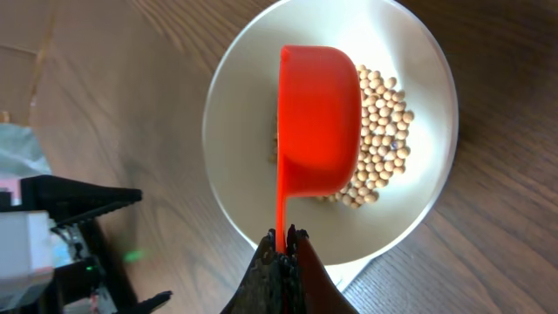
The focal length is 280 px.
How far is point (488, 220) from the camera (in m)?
0.20
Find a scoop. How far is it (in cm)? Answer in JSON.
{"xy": [318, 104], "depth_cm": 8.9}
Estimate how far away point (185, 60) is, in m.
0.39
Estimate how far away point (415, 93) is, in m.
0.18
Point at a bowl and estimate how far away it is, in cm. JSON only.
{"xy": [369, 27], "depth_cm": 16.6}
